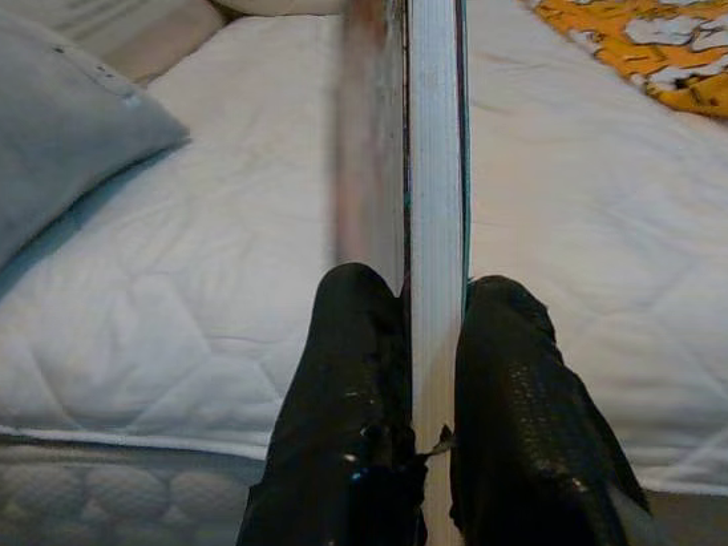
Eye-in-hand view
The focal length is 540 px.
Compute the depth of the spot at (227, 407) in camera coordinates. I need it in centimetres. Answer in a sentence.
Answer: The spot at (227, 407) sits 42.5 cm from the camera.
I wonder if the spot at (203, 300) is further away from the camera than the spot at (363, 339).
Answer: yep
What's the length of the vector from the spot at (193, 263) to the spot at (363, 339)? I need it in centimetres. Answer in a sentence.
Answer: Measured point to point, the spot at (193, 263) and the spot at (363, 339) are 44.5 cm apart.
